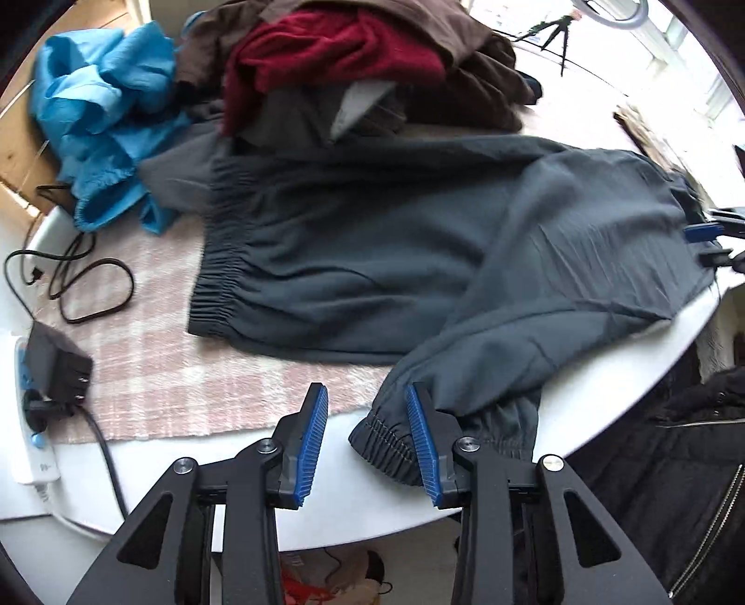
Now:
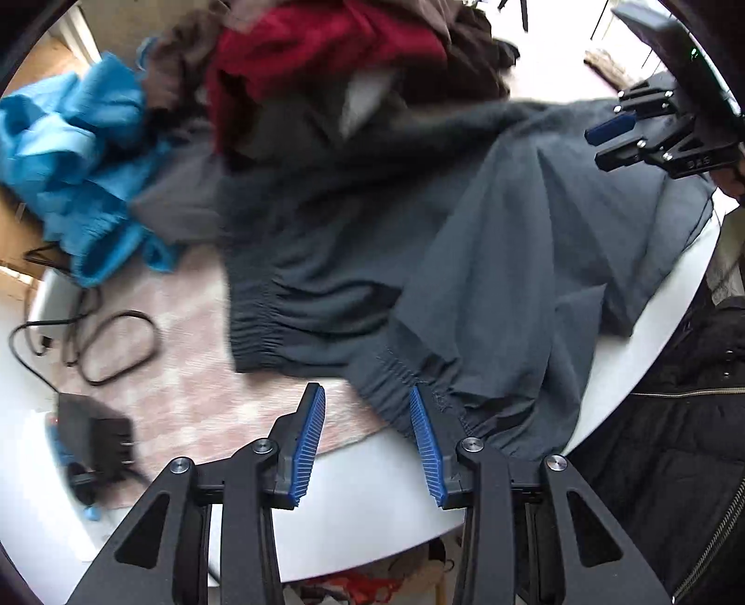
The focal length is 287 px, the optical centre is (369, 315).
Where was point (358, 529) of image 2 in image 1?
hidden
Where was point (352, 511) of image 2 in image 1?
hidden
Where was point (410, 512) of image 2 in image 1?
[325, 511]
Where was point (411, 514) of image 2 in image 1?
[325, 513]
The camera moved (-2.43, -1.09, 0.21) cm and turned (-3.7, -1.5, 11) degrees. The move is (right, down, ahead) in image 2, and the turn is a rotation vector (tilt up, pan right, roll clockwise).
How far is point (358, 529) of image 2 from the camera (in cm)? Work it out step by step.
Same point in image 1: hidden, so can't triangulate
Depth ≈ 12.9 cm
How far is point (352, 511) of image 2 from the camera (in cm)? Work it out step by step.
Same point in image 1: hidden, so can't triangulate
Depth ≈ 13.2 cm
